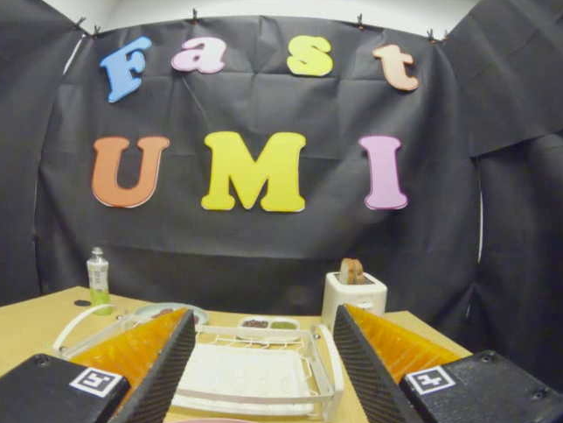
Input: Tell me the distance from the viewpoint to the spot at (408,188).
a) 200.5 centimetres
b) 46.9 centimetres
c) 96.9 centimetres
Output: c)
Input: How far does the spot at (57,106) lie from the point of view of this shot?
a) 160.3 centimetres
b) 79.9 centimetres
c) 321.8 centimetres
d) 645.9 centimetres
Output: b)
Input: Camera distance of the spot at (50,174)?
a) 613.7 centimetres
b) 79.5 centimetres
c) 310.5 centimetres
d) 157.1 centimetres
Output: b)
Input: At what distance from the camera does the spot at (140,250) appear?
a) 86.4 centimetres
b) 185.5 centimetres
Output: a)
Input: please estimate depth for the spot at (115,251)
a) 85.3 centimetres
b) 180.5 centimetres
Output: a)
Input: What's the depth of the spot at (498,227) in this frame?
a) 217.8 centimetres
b) 132.8 centimetres
c) 357.3 centimetres
d) 81.0 centimetres
Output: d)
Input: Depth of the spot at (72,27) from the viewer?
a) 33.2 centimetres
b) 15.5 centimetres
c) 71.2 centimetres
Output: c)
